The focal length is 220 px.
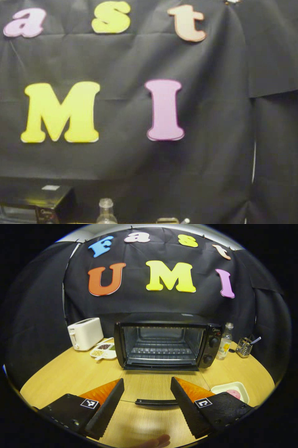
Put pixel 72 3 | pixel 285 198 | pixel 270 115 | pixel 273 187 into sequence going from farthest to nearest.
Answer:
pixel 72 3
pixel 270 115
pixel 273 187
pixel 285 198

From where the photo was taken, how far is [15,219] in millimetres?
596

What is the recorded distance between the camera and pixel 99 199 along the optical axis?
86.4 centimetres

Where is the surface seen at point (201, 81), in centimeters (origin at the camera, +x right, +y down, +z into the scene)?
(25.9, -17.7, 105.2)

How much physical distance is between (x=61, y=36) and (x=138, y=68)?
0.46 metres

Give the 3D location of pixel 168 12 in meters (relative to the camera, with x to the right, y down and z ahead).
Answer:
(0.117, -0.665, 1.152)

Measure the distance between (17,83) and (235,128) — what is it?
3.607ft

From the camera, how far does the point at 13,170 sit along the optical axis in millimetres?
826

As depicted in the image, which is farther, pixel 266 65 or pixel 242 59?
pixel 242 59

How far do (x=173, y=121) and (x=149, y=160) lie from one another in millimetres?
225

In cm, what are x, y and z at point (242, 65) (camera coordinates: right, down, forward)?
(51.2, -31.3, 111.7)

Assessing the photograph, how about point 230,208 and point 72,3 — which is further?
point 72,3

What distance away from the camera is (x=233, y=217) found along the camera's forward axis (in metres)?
0.91

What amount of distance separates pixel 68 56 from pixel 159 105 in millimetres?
523

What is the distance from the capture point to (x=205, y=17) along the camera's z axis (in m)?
1.19

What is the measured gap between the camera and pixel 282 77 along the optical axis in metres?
0.84

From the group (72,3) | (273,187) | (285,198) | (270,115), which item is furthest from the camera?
(72,3)

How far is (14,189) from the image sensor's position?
1.907 ft

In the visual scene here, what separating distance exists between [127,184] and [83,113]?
415mm

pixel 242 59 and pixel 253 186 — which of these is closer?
pixel 253 186

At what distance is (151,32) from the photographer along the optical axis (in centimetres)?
109.9

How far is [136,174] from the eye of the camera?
91.4cm

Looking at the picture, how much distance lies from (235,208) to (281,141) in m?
0.44
